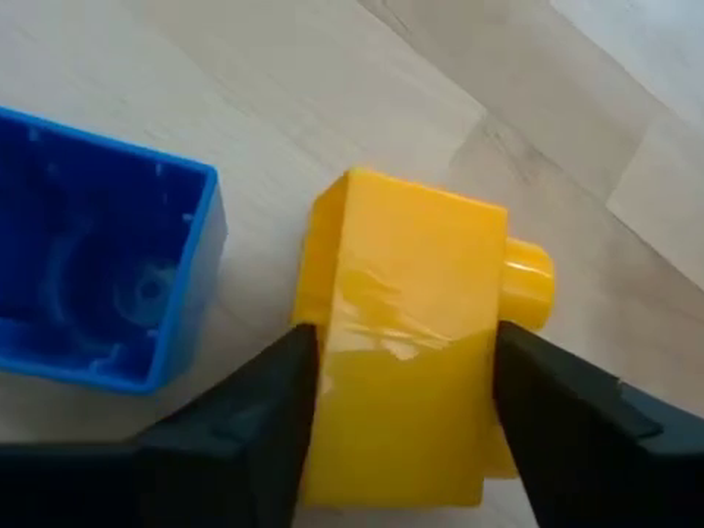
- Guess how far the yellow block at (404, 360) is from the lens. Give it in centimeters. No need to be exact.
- Approximately 9 centimeters
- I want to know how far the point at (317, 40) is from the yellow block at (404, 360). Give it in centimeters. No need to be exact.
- Approximately 9 centimeters
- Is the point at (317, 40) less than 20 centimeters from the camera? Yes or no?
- Yes
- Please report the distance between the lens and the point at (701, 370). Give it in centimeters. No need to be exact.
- Approximately 14 centimeters
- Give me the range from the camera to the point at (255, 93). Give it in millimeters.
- Approximately 129 millimeters
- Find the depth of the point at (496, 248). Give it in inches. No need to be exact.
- Approximately 4 inches
